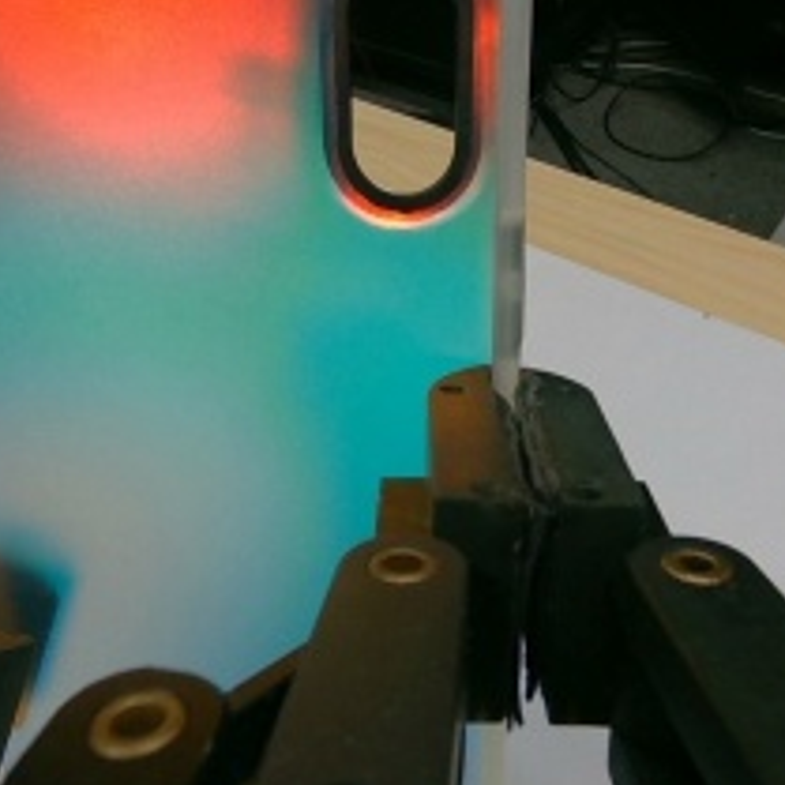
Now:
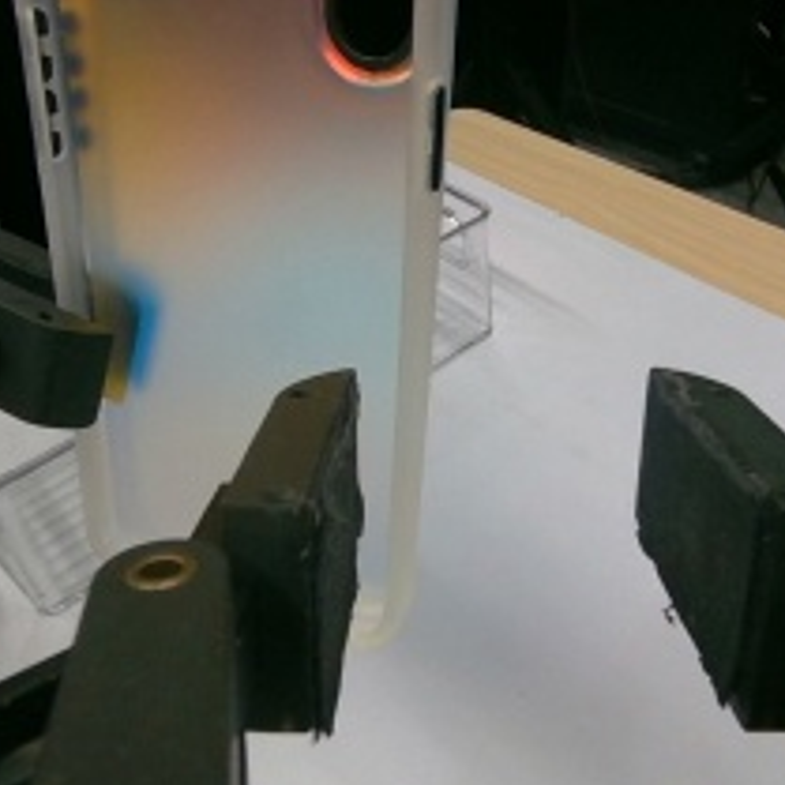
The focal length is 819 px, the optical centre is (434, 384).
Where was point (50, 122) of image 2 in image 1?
moved
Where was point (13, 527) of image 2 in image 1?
out of view
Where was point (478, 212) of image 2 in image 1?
hidden
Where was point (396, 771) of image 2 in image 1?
out of view
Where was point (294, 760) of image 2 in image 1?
out of view
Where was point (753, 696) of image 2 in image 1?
on the gripper
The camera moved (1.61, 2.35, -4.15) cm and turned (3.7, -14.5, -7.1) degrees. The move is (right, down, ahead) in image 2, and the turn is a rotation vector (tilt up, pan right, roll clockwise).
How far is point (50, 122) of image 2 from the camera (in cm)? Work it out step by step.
Same point in image 1: it moved, so can't triangulate
Estimated depth: about 14.7 cm
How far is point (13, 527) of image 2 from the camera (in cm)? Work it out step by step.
Same point in image 1: out of view, so can't triangulate
Estimated depth: about 36.6 cm
